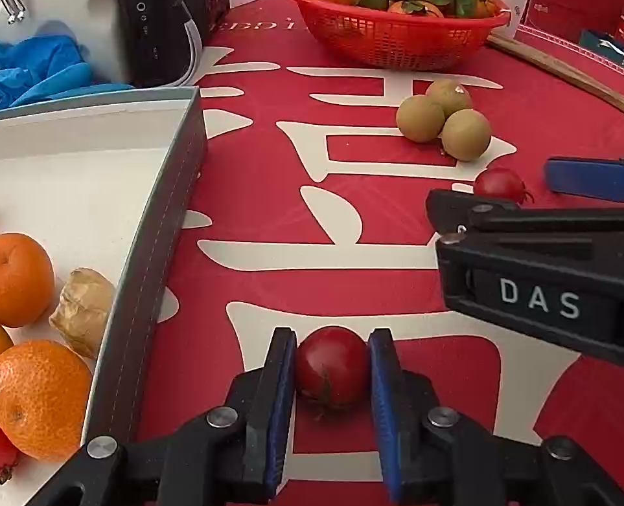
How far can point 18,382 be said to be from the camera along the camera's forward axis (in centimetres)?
8.3

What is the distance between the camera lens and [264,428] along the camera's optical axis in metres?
0.078

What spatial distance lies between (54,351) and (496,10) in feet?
1.045

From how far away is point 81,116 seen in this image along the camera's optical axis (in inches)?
6.94

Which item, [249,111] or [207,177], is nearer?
[207,177]

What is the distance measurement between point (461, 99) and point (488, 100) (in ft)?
0.192

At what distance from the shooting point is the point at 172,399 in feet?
0.388

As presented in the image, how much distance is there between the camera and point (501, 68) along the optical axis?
0.864ft

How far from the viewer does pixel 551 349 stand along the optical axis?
0.412ft

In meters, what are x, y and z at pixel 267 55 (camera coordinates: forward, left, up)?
(0.264, 0.034, 0.143)

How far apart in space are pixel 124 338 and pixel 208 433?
0.045 metres

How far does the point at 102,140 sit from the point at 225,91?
85 mm

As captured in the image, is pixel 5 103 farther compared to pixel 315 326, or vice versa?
pixel 5 103

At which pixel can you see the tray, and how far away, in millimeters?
(158, 215), 130 millimeters

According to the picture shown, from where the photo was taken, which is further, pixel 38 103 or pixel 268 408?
pixel 38 103

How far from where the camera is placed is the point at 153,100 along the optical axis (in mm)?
172

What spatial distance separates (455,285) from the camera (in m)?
0.102

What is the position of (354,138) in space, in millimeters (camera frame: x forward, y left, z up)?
(199, -22, 59)
